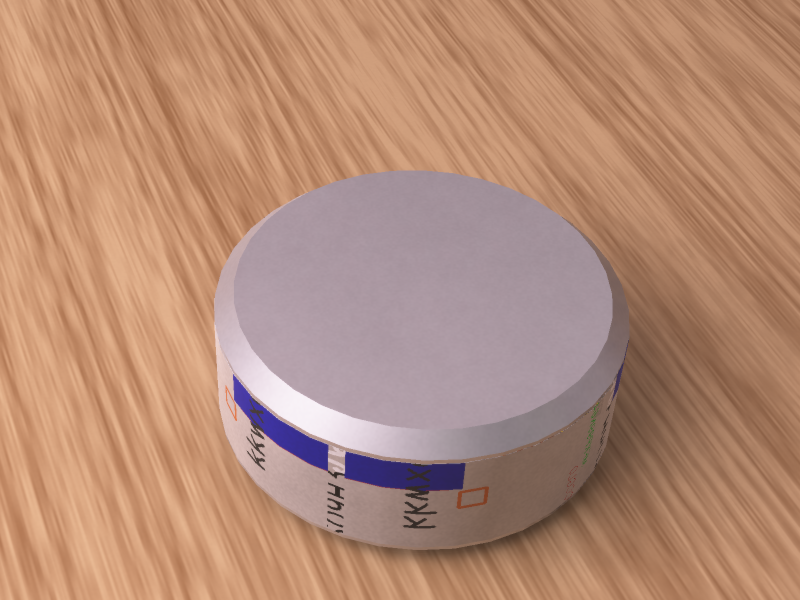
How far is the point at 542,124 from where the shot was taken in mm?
397

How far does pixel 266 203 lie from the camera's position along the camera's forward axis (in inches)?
14.48

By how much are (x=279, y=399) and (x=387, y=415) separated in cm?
2.1

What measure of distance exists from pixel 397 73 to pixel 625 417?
0.454ft

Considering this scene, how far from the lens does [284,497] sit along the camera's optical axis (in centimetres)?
29.0

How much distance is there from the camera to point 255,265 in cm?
29.8

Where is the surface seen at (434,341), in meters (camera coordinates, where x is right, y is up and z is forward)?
(0.007, -0.008, 0.285)

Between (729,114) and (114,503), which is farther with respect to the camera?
(729,114)

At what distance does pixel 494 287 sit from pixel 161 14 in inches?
7.06

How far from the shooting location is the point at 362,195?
316 mm

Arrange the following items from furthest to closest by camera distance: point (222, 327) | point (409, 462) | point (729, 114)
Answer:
point (729, 114) → point (222, 327) → point (409, 462)

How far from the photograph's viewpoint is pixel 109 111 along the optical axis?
393 millimetres

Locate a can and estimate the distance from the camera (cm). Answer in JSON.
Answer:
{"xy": [418, 358], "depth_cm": 28.1}

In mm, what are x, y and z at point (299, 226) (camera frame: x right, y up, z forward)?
(-21, 16, 308)

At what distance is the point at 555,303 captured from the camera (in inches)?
11.58

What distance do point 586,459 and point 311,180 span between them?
0.120 metres

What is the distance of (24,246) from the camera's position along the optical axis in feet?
1.155

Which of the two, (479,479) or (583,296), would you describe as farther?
(583,296)
